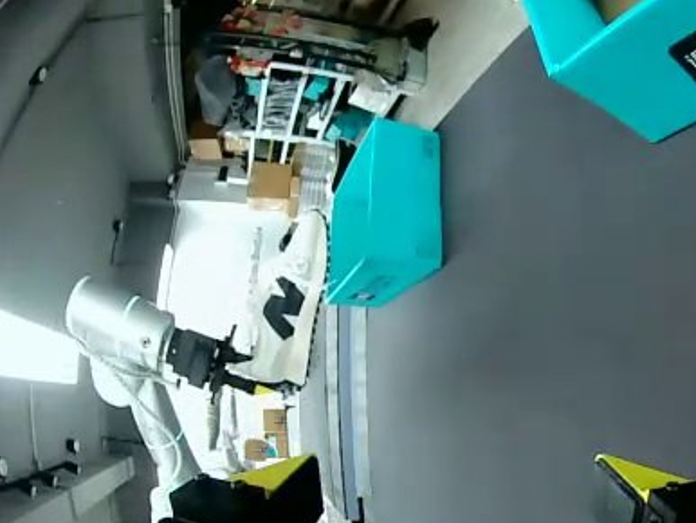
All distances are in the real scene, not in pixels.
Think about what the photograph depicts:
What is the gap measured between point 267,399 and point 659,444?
4.660 m

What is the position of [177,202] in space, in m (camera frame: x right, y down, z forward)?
(-2.471, -0.890, 5.009)

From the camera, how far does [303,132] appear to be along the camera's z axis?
4237 millimetres

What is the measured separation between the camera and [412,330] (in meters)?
0.754

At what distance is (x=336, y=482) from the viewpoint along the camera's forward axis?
1427mm

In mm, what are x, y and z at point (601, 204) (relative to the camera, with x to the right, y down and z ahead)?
(249, -68, 319)

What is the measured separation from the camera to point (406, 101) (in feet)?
11.602

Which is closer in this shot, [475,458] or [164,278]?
[475,458]

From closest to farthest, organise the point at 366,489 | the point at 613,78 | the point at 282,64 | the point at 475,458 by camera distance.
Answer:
the point at 613,78
the point at 475,458
the point at 366,489
the point at 282,64

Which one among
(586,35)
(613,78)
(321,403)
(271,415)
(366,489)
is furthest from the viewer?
(271,415)

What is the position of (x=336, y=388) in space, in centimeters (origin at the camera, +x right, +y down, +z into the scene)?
(-6.0, 50.0, 146.1)

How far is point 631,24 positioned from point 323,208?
2925 mm

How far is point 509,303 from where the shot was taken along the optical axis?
453mm

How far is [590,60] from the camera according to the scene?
19.9 cm

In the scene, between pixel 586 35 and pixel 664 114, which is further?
pixel 586 35

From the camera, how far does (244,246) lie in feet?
16.597

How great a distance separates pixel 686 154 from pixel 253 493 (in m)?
0.374

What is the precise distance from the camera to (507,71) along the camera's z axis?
1.729 ft

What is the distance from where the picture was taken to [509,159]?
0.494 metres

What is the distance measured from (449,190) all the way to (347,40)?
3148mm

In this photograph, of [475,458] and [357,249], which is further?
[357,249]

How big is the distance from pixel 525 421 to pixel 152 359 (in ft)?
1.762

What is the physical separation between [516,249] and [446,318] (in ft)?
0.682
